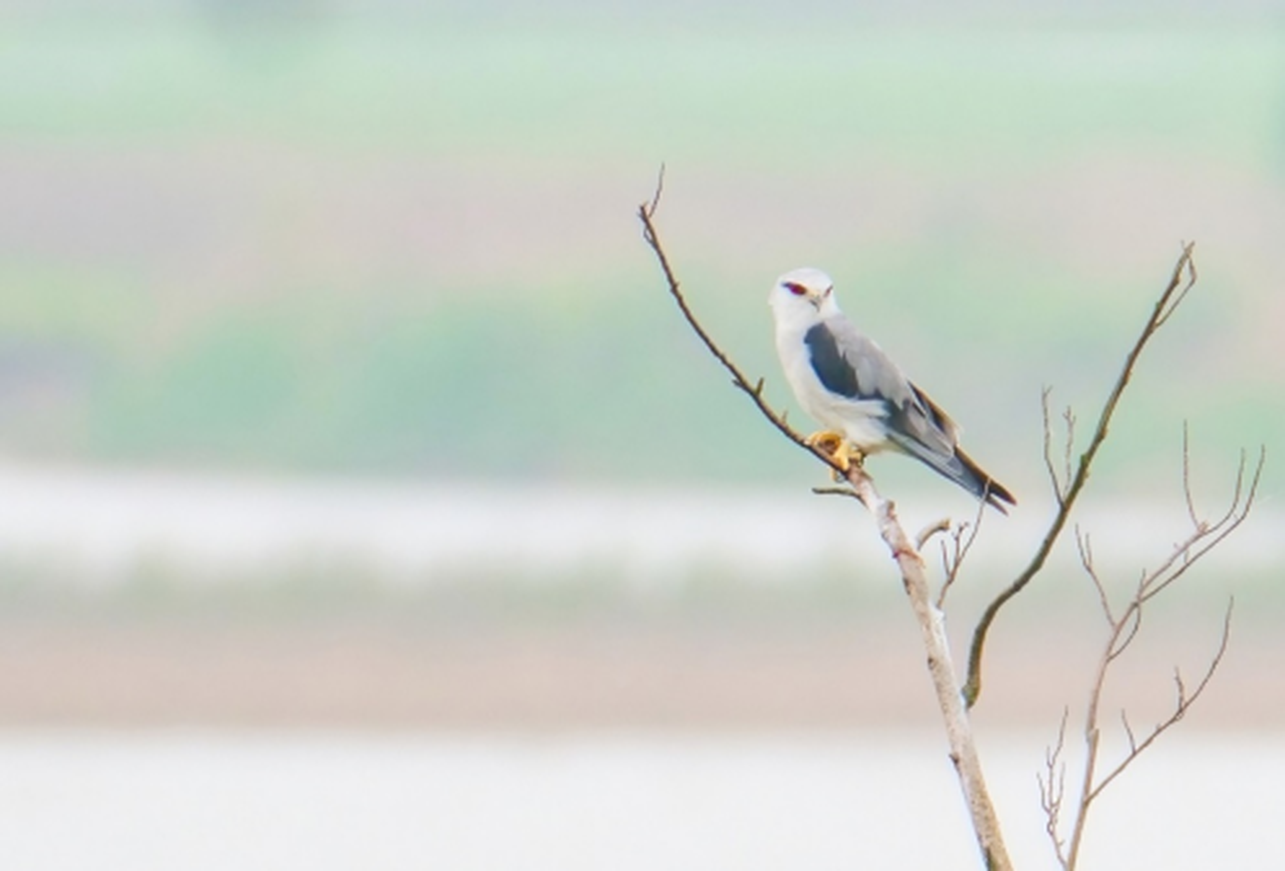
In the real world, the longest dimension of the white and gray bird @ (862, 388) is about 33cm.
In reality, the white and gray bird @ (862, 388) is 12cm wide.
